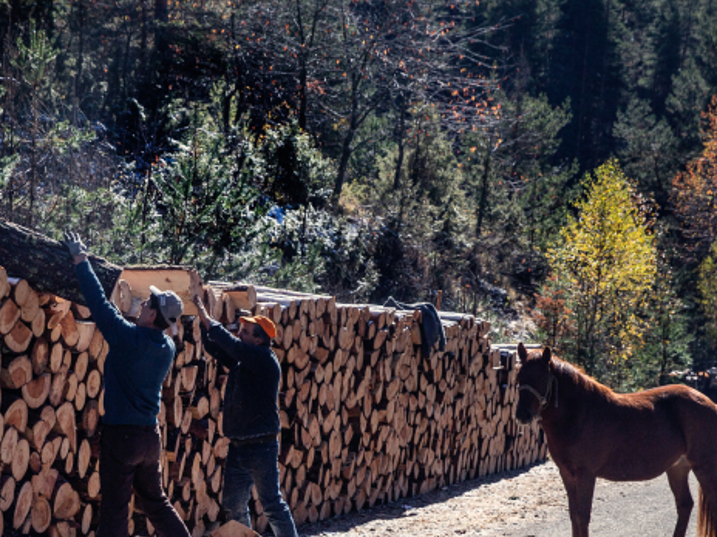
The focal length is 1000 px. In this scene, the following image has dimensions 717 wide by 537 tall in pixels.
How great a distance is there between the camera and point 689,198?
50.5 m

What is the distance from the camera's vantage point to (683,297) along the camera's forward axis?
161 ft

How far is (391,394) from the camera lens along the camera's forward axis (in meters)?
12.5

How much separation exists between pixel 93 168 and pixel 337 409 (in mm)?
7378

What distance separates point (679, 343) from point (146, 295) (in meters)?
27.1

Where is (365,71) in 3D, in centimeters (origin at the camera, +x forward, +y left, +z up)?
(2513, -15, 493)

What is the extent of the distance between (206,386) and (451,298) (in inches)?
776

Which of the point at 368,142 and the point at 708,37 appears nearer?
the point at 368,142

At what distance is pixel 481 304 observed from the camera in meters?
31.9

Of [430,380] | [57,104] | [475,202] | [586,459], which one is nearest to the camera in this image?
[586,459]

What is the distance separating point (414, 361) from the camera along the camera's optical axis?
43.2ft

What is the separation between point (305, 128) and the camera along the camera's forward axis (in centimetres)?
2440

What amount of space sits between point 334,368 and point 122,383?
199 inches

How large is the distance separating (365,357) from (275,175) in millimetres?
10525

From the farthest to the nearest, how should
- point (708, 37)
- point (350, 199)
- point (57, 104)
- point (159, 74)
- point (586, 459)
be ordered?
point (708, 37) → point (350, 199) → point (159, 74) → point (57, 104) → point (586, 459)

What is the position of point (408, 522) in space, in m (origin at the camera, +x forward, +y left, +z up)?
(11.38, -0.56, -2.89)

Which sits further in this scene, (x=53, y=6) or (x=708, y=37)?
(x=708, y=37)

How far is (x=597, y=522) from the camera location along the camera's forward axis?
437 inches

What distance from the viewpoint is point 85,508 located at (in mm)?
7228

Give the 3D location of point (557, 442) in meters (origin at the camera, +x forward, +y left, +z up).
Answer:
(8.69, -1.68, -1.49)

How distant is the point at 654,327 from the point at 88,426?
26961 millimetres

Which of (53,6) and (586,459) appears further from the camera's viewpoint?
(53,6)

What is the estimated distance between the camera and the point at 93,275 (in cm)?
593
